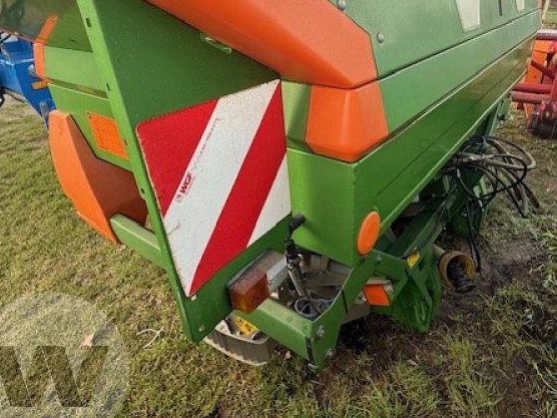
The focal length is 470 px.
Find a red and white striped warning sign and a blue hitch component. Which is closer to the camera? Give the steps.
Red and white striped warning sign: at (217, 176), depth ≈ 109.6 cm
Blue hitch component: at (16, 73), depth ≈ 208.9 cm
Compare the depths: 109.6 < 208.9
Answer: red and white striped warning sign
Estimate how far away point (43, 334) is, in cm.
207.2
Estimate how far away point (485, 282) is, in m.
2.323
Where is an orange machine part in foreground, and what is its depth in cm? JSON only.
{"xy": [91, 178], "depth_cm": 154.2}
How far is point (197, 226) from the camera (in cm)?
107.6
